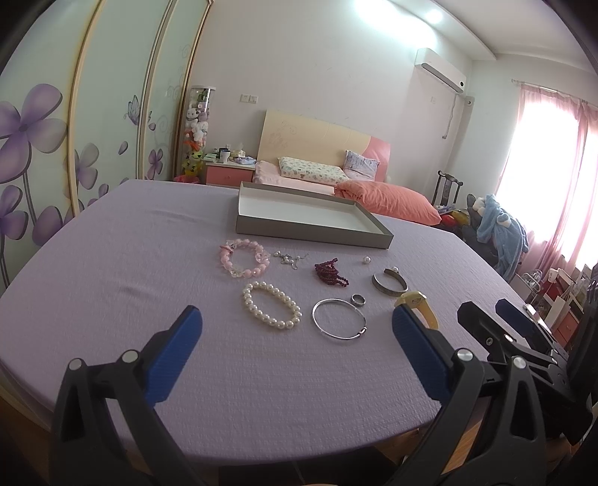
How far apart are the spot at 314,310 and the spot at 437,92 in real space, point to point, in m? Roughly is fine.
3.4 meters
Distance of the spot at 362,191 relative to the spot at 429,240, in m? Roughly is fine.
0.8 meters
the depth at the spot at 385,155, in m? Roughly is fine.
2.4 meters
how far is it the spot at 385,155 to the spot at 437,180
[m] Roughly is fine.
1.1 meters
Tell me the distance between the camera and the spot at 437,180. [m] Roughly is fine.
2.8 meters
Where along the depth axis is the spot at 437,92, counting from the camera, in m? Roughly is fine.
2.1 meters
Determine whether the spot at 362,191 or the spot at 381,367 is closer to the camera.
the spot at 381,367
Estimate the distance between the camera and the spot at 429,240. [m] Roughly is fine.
0.6 meters
